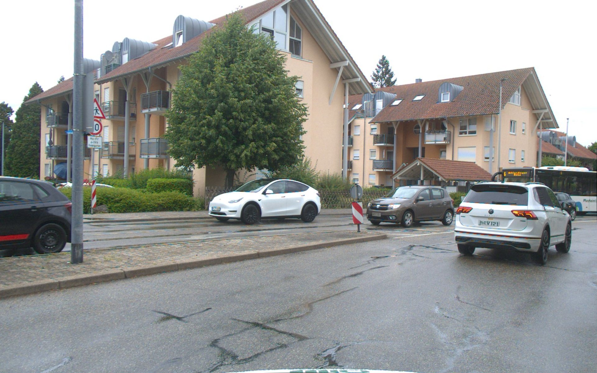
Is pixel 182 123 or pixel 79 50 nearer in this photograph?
pixel 79 50

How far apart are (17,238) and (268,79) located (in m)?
16.2

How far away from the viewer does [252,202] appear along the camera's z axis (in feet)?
58.7

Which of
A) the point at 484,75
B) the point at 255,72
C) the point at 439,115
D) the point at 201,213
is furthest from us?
the point at 484,75

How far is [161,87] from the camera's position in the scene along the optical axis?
112ft

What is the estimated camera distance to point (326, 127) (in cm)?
3551

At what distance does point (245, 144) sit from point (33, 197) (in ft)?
44.3

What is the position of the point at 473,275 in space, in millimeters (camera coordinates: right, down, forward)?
(2980, 1542, 8792)

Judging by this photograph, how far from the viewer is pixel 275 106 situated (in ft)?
78.0

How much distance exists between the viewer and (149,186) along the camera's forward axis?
2360 cm

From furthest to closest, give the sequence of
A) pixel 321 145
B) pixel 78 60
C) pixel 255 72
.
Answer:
pixel 321 145
pixel 255 72
pixel 78 60

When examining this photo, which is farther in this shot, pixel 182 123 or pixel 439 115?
pixel 439 115

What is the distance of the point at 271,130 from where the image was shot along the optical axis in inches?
907

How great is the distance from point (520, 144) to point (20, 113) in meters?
71.1

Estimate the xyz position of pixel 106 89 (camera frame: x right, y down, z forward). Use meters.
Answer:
(-15.02, -6.85, 38.37)

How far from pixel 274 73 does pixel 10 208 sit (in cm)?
1830

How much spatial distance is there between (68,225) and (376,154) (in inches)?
1979

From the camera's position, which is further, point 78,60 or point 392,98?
point 392,98

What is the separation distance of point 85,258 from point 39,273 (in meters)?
1.21

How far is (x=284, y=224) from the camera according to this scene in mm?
18193

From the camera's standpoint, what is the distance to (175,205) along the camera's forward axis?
21.5 meters

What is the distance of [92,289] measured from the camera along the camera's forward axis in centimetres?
656

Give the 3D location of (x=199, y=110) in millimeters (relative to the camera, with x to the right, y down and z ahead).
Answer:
(-4811, -3232, 23174)
